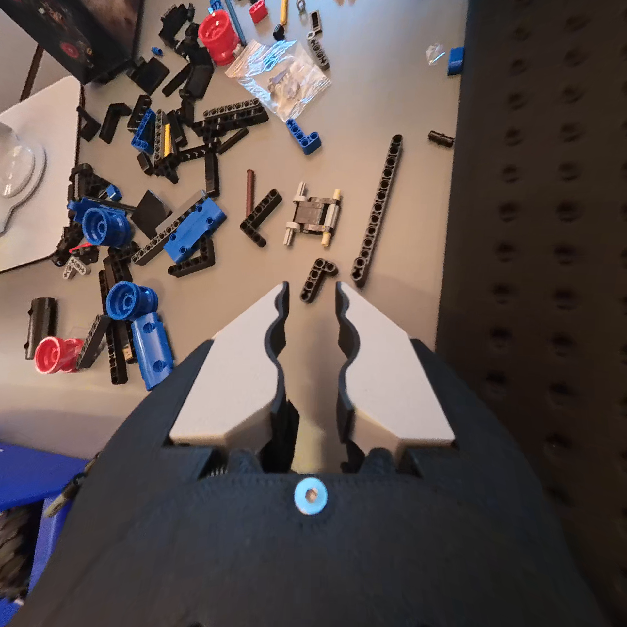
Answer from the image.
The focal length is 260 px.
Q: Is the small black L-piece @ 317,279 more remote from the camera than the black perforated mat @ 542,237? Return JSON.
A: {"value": true}
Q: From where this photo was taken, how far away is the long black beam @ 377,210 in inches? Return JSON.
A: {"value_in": 6.8}
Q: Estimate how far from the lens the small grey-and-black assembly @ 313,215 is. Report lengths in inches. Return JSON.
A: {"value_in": 7.1}
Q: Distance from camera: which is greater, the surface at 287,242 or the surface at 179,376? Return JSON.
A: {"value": "surface at 287,242"}
